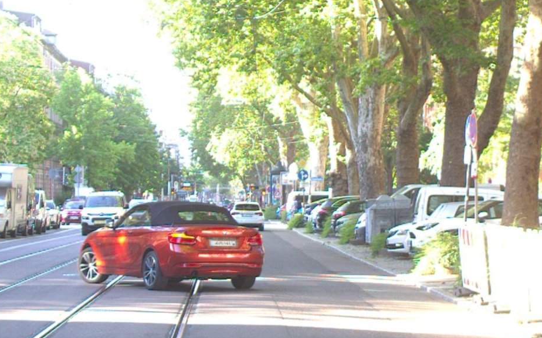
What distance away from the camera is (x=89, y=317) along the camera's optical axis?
24.5 m

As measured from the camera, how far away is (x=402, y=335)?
22327mm

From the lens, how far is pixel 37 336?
21.0 m

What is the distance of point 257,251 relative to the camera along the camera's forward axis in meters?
31.5

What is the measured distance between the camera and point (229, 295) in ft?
98.9

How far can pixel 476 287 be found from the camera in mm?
31281

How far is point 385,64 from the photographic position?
77533 mm

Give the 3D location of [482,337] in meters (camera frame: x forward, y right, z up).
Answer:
(22.69, 2.39, -1.89)

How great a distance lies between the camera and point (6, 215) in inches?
2895

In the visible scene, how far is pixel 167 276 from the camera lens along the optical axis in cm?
3187

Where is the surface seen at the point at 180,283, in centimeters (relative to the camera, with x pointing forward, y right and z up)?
(3156, -143, -179)

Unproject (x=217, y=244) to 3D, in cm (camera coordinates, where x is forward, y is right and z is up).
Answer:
(3122, -82, -117)
